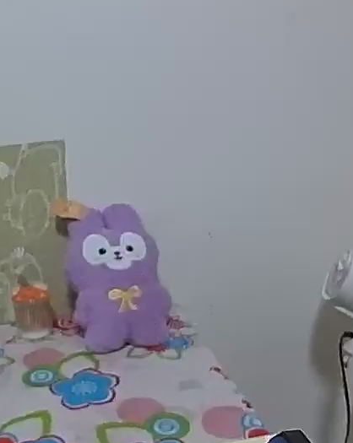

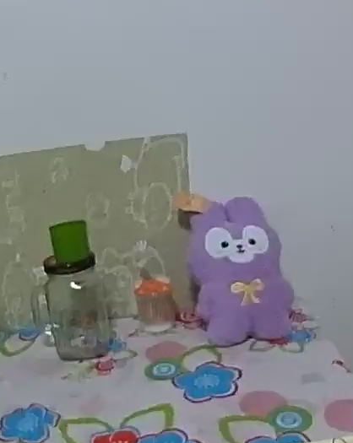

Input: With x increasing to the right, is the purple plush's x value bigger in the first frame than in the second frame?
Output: no
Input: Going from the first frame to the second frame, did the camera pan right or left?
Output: left
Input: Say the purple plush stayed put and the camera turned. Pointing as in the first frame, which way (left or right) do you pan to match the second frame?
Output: left
